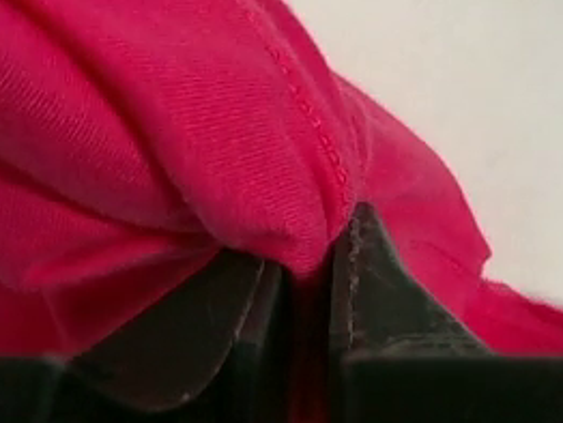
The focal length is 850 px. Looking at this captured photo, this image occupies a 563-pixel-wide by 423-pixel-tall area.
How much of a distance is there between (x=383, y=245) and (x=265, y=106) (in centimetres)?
3.0

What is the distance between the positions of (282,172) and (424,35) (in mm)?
263

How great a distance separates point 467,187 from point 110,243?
27.7 centimetres

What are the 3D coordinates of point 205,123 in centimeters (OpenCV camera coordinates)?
(-1.1, -1.3, 12.7)

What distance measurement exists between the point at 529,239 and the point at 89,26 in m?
0.334

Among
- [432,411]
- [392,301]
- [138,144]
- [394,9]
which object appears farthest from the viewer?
[394,9]

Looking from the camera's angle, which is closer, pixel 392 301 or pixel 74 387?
pixel 74 387

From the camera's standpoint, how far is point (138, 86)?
129 mm

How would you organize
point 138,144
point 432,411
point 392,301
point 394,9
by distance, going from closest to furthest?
point 432,411, point 392,301, point 138,144, point 394,9

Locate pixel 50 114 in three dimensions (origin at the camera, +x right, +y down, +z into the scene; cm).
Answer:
(-3.5, -1.5, 13.2)

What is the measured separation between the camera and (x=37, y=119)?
13.3cm

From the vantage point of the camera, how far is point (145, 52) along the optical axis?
133 millimetres

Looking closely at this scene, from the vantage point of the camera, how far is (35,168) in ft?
0.456

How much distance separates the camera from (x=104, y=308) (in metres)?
0.152

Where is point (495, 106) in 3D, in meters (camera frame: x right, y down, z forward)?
(0.104, -0.051, 0.399)

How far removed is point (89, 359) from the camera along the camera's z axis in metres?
0.080

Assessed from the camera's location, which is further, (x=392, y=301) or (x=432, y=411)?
(x=392, y=301)

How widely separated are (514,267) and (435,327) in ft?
1.145

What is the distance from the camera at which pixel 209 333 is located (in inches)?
3.50

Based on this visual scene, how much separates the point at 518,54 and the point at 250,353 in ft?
1.158

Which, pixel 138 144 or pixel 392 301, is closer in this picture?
pixel 392 301

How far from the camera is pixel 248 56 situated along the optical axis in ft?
0.453

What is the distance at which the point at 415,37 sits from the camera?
36.6cm
